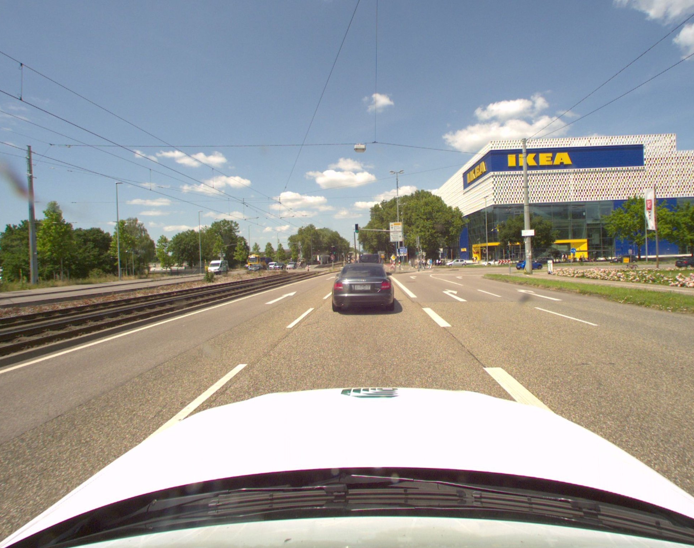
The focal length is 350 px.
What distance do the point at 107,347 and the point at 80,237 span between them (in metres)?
87.8

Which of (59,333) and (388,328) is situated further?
(59,333)

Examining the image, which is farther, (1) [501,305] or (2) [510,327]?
(1) [501,305]

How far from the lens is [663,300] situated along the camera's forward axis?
32.2 ft

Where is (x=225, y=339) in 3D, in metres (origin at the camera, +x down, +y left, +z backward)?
(1.25, 2.37, -7.08)

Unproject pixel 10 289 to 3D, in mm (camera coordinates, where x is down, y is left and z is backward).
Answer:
(1093, 26049, -28589)

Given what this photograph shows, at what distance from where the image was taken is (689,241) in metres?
70.8

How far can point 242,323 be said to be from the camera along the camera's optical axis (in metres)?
8.76

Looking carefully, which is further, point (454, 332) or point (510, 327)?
point (510, 327)

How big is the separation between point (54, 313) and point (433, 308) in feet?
44.5

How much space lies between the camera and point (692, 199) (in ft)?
235

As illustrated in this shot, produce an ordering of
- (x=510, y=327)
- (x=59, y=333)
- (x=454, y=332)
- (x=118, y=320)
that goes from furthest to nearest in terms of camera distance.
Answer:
1. (x=118, y=320)
2. (x=59, y=333)
3. (x=510, y=327)
4. (x=454, y=332)

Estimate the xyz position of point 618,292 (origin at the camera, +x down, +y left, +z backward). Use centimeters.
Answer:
(66, -976, -1203)

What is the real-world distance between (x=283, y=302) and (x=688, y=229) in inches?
3743

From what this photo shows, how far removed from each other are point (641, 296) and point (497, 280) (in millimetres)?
11685

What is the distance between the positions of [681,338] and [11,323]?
16.0 meters

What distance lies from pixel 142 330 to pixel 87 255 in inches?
3195

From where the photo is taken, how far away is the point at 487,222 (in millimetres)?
59306

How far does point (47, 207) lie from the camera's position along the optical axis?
3514 cm

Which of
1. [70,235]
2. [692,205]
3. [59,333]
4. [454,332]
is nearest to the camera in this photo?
[454,332]

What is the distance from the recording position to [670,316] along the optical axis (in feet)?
27.3

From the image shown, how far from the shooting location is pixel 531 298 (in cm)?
1274

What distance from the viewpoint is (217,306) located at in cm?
1236
